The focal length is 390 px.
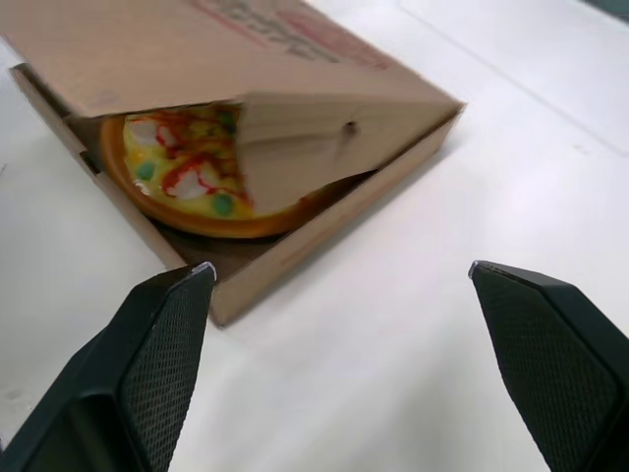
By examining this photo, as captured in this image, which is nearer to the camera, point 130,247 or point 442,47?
point 130,247

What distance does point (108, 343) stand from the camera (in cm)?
6.1

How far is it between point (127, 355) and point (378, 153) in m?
0.173

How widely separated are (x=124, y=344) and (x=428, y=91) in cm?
21.5

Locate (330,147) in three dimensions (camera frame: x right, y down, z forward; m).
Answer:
(0.009, -0.041, 0.169)

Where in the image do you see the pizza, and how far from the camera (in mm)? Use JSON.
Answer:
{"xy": [191, 182], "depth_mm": 209}

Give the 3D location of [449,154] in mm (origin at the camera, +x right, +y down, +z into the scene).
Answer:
(101, -61, 274)

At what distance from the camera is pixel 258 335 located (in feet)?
0.665

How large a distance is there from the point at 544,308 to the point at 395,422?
13.1 centimetres

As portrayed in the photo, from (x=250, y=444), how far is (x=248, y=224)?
0.346 ft

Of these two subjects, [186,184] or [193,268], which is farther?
[186,184]

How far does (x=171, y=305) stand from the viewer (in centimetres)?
7.2

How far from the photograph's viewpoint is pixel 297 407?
0.185m

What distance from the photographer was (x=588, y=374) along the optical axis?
2.39 inches

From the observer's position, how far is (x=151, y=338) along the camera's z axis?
2.50 inches

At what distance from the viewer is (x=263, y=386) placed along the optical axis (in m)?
0.189

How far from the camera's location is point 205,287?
0.097 metres

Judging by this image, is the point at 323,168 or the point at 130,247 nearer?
the point at 323,168
